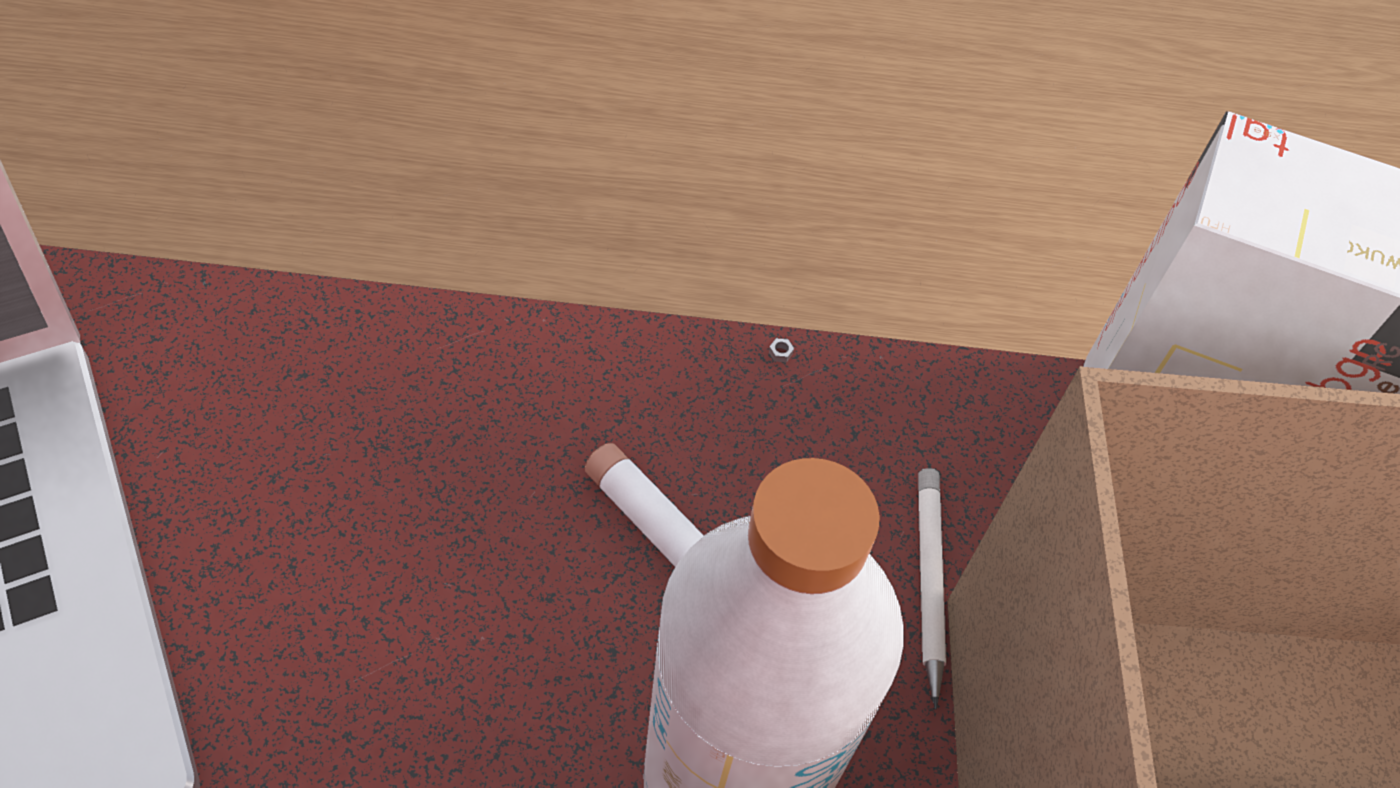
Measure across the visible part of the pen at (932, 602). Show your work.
True span ≈ 10.5 cm
Opposite edges: (927, 468), (936, 708)
Apparent span = sqrt((936 - 927)^2 + (708 - 468)^2) = 240 px
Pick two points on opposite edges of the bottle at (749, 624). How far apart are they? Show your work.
True span ≈ 6.6 cm
Opposite edges: (661, 615), (902, 641)
Apparent span = sqrt((902 - 661)^2 + (641 - 615)^2) = 242 px
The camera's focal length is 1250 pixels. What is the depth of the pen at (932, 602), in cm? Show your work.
Depth = focal length * true span / apparent span = 1250 * 10.5 / 240 = 54.7 cm
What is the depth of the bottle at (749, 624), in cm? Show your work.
Depth = focal length * true span / apparent span = 1250 * 6.6 / 242 = 34.1 cm
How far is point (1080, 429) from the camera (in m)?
0.372
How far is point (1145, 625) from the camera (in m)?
0.515
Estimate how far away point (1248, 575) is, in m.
0.475
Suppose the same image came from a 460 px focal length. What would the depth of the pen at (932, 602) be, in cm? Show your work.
Depth = focal length * true span / apparent span = 460 * 10.5 / 240 = 20.1 cm
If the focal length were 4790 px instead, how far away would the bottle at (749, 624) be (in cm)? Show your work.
Depth = focal length * true span / apparent span = 4790 * 6.6 / 242 = 130.6 cm
